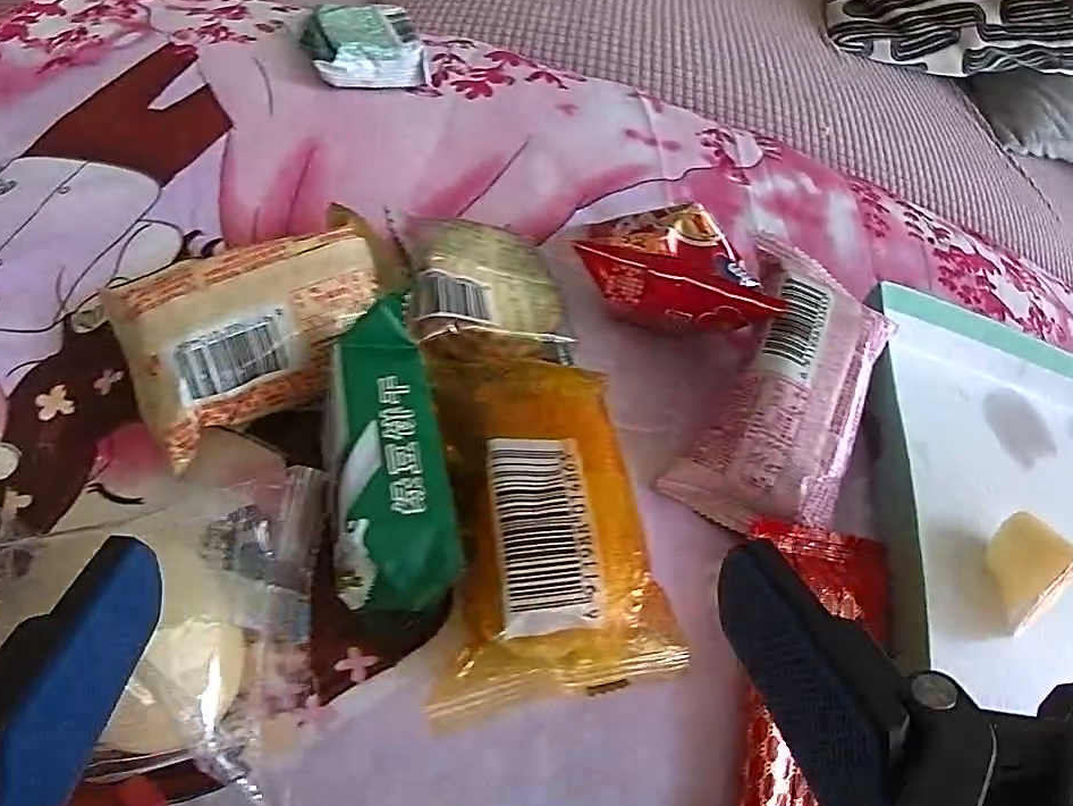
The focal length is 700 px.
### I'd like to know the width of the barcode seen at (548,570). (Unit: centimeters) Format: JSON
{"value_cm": 2}

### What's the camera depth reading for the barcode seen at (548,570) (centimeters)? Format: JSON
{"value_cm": 15}

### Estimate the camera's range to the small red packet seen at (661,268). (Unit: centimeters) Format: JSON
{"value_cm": 22}

